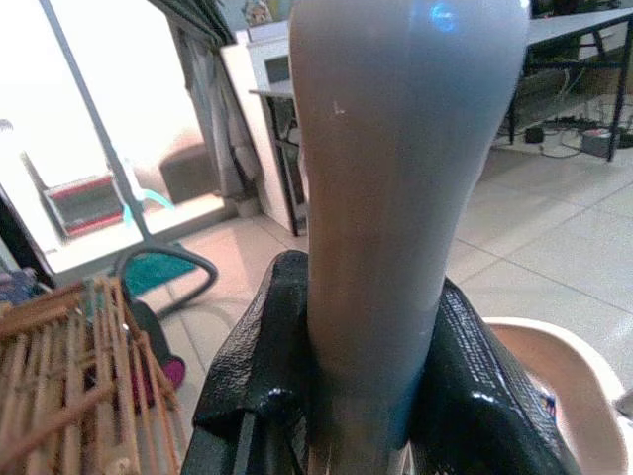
Prompt: Which has the larger distance to the camera, the spot at (148, 341) or the spot at (388, 387)?
Response: spot at (148, 341)

Prompt: Which has the larger distance to the camera, the spot at (111, 300) or the spot at (251, 325)?
Response: spot at (111, 300)

Prompt: Which has the larger distance to the camera, the spot at (111, 388) or the spot at (328, 352)?
Response: spot at (111, 388)

Prompt: distance from camera to the spot at (349, 400)? (Unit: centimetres) Number only.
Response: 6.4

Prompt: Determine the distance from the spot at (251, 325) to the spot at (111, 388). (Unit: centimetres) Number only.
Response: 65.6

